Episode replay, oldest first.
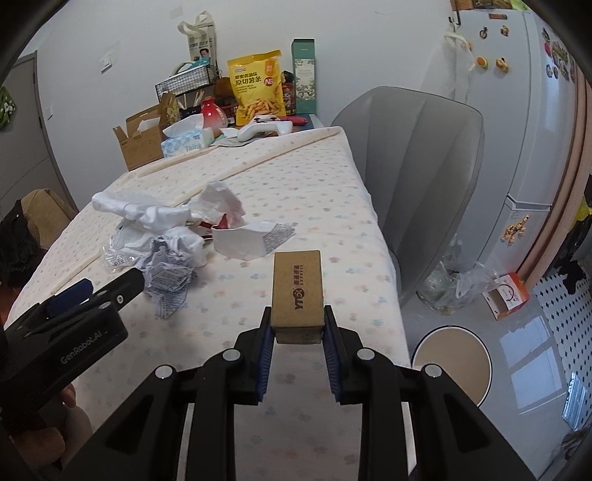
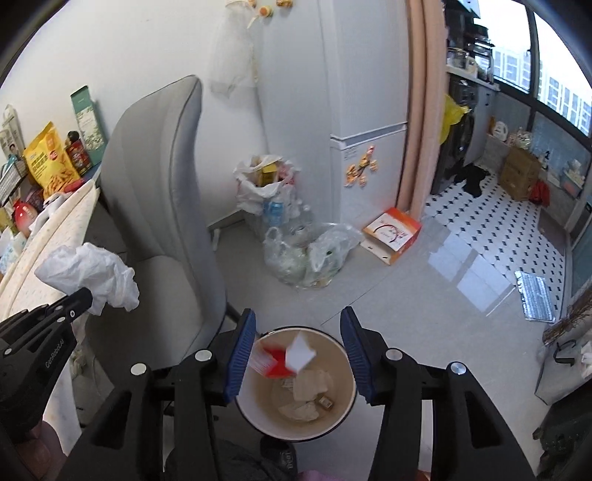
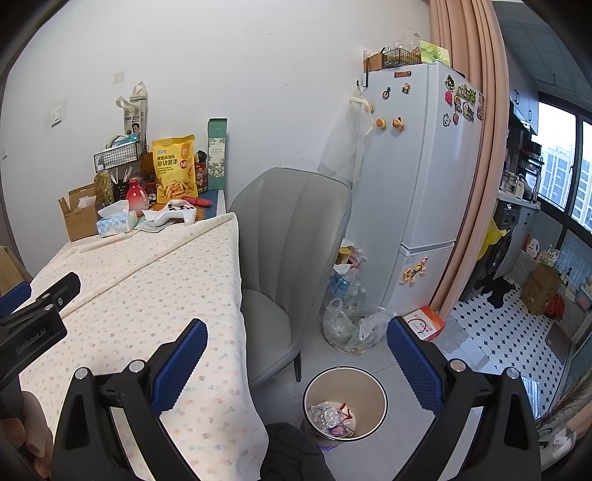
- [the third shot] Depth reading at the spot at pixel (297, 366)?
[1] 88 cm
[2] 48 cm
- 1
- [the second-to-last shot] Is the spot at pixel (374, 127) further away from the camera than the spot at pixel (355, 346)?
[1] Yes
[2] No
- 1
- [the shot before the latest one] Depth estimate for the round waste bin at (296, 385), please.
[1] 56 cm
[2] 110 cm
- 1
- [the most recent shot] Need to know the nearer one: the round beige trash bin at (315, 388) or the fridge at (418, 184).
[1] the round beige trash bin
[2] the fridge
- 1
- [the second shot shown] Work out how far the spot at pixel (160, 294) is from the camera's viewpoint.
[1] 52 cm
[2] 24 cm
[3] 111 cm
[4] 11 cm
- 1
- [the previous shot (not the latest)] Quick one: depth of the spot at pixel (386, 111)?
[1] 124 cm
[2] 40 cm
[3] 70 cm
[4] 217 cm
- 3
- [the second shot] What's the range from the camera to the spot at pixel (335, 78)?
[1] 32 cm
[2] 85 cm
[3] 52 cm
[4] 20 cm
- 3
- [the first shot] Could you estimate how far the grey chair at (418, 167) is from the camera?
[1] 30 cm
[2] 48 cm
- 2
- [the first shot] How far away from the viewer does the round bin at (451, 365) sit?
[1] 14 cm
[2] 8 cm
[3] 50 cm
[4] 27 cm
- 3
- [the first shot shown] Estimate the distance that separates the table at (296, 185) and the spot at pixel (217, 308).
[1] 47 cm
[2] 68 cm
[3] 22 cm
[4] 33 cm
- 3
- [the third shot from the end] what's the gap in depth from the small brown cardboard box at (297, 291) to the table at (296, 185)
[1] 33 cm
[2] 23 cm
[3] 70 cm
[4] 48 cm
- 2
